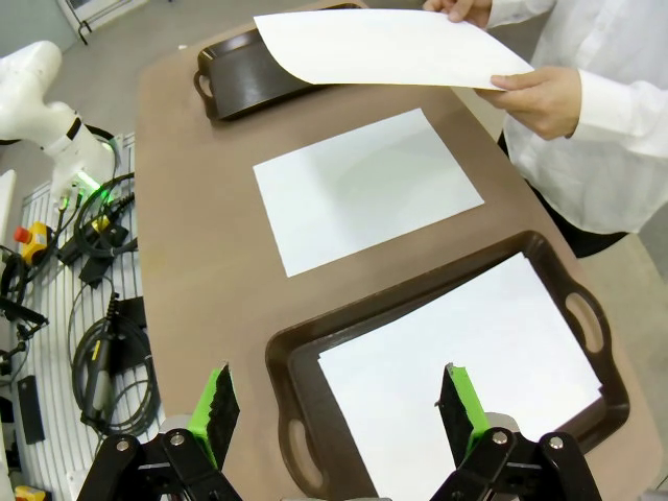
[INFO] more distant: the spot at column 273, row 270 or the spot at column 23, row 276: The spot at column 23, row 276.
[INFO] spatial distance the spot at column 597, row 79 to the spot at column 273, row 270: 46.5 centimetres.
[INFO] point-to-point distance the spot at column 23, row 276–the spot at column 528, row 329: 101.3 centimetres.
